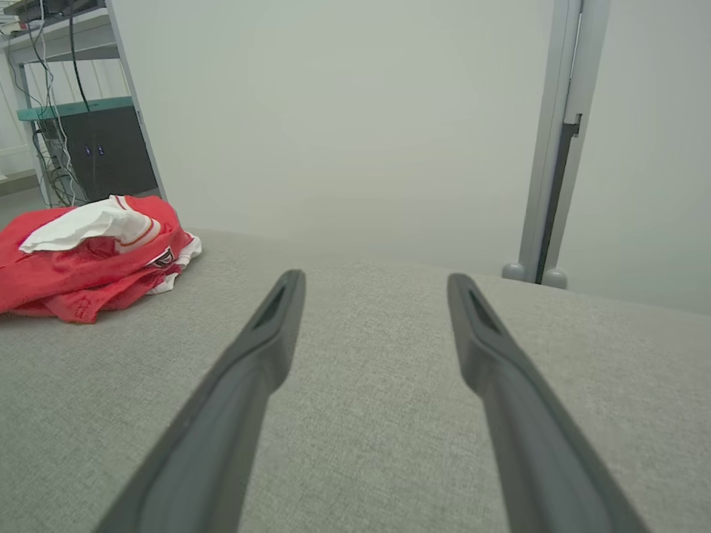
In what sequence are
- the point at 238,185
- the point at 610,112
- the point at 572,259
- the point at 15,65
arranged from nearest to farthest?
the point at 610,112
the point at 572,259
the point at 238,185
the point at 15,65

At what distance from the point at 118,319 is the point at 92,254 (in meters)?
0.066

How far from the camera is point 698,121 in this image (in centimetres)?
43.0

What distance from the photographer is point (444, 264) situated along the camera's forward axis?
0.720m

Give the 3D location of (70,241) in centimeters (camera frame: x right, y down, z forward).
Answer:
(-26.2, -2.3, 34.5)

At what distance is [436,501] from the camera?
17.7 cm

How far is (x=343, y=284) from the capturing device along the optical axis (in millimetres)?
380

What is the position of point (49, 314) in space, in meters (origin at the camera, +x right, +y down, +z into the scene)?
(-0.290, 0.045, 0.356)

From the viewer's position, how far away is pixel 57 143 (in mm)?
1777

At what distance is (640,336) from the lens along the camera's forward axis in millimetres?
278

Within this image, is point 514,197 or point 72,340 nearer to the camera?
point 72,340

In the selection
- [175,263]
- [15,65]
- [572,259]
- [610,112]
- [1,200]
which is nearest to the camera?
[175,263]

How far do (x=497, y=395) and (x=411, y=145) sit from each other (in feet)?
2.079

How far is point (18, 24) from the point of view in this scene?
1.421 m

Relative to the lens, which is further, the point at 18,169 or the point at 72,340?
the point at 18,169

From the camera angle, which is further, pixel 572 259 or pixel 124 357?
pixel 572 259

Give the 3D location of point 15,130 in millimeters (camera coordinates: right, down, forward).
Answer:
(-2243, -898, 2438)

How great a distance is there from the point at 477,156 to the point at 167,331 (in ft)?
1.708

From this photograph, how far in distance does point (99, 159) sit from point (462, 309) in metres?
2.289

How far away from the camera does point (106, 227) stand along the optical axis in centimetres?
33.4

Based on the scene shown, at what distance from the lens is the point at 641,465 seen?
0.179m

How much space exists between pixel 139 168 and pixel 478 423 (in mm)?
2380

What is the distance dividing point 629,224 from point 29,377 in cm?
73.1
